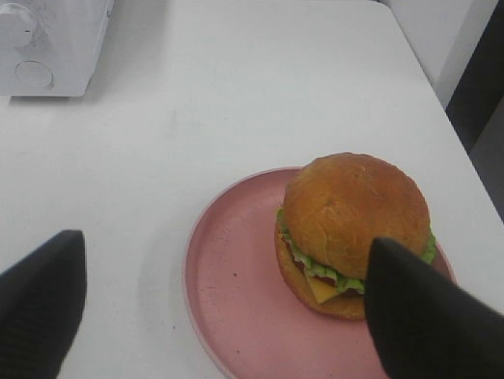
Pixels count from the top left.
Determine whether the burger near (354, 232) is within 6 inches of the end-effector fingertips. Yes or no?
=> No
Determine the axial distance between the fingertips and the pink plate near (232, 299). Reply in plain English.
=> In the gripper's forward direction, the gap from the tips to the pink plate near (232, 299) measures 20.0 centimetres.
